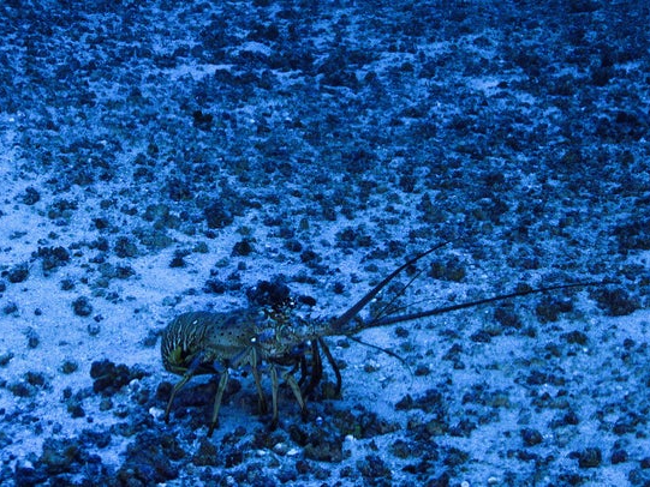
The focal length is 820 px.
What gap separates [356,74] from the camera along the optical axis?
27.0ft

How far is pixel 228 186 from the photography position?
674 cm

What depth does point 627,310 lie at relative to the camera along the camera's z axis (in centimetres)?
514

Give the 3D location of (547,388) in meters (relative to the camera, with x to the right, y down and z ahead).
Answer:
(1.26, 0.82, 4.65)

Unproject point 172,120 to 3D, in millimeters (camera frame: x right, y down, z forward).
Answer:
(-1390, -1121, 7421)

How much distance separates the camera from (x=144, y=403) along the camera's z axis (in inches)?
184

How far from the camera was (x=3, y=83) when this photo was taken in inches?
294

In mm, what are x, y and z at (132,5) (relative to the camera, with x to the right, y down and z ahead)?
(-2162, -2682, 9157)

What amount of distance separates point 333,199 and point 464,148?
137cm

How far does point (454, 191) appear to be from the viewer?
667cm

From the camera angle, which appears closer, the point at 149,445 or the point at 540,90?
the point at 149,445

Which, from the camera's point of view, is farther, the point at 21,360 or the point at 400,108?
the point at 400,108

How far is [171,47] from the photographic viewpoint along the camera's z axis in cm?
850

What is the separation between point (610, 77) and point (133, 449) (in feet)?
19.2

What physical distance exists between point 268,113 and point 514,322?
3.44 metres

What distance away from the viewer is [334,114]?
767cm

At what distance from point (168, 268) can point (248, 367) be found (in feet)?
4.07

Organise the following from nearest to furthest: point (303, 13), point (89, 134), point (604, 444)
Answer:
point (604, 444) → point (89, 134) → point (303, 13)

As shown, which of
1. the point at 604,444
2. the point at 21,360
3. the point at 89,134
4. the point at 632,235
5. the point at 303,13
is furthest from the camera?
the point at 303,13

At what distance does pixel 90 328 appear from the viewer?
17.1 feet

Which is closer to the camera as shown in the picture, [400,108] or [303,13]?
[400,108]

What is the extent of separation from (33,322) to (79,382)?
675mm

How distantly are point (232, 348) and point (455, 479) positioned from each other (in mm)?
1389
